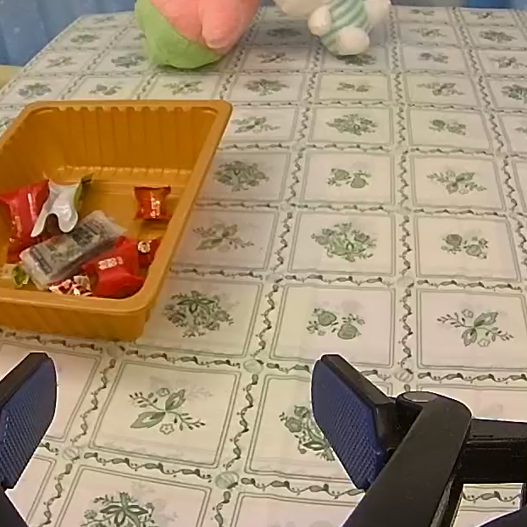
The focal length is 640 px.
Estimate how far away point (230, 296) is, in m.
0.474
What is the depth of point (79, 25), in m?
1.003
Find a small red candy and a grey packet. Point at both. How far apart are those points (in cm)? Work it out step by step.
Small red candy: pixel (151, 203), depth ≈ 55.4 cm
Grey packet: pixel (70, 252), depth ≈ 50.6 cm
Difference in the image plane ≈ 7.4 cm
Depth difference = 55.4 - 50.6 = 4.8 cm
Straight-line distance = sqrt(difference in the image plane^2 + depth difference^2) = sqrt(7.4^2 + 4.8^2) = 8.8 cm
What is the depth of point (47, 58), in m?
0.896
